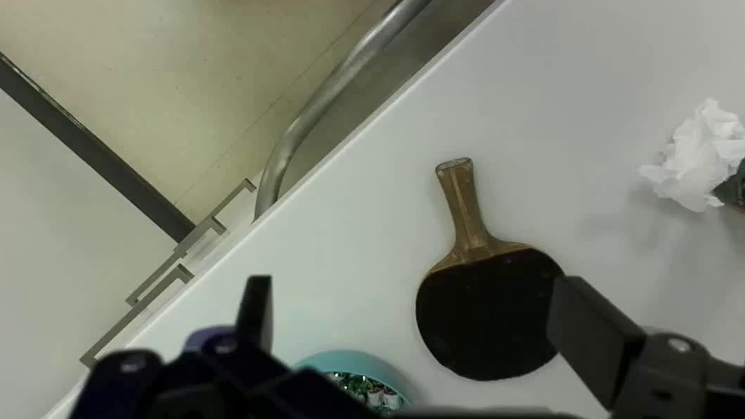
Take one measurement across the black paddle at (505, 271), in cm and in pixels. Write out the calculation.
True span ~ 11.5 cm
Opposite edges: (434, 266), (557, 276)
Span in pixels = sqrt((557 - 434)**2 + (276 - 266)**2) = 123 px
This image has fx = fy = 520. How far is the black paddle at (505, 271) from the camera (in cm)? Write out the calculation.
Distance = focal length * true span / span in pixels = 520 * 11.5 / 123 = 48.6 cm
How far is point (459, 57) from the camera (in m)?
0.427
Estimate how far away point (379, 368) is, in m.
0.537
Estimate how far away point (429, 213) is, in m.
0.487
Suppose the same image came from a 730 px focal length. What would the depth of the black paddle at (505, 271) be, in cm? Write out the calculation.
Distance = focal length * true span / span in pixels = 730 * 11.5 / 123 = 68.3 cm
